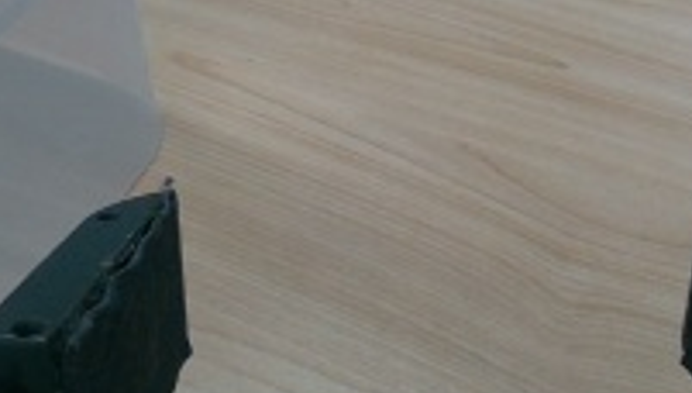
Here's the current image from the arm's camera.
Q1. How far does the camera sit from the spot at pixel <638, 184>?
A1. 25.6 cm.

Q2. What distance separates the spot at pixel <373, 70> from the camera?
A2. 29.0 cm.

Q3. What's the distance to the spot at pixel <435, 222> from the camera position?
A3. 24.5 cm.

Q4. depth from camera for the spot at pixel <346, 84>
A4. 28.4 cm.

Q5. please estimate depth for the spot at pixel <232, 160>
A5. 26.0 cm.

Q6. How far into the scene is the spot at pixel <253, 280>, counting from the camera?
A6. 23.0 cm.

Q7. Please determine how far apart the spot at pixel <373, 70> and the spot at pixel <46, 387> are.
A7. 23.7 cm.

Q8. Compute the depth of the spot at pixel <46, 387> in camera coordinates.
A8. 6.5 cm.

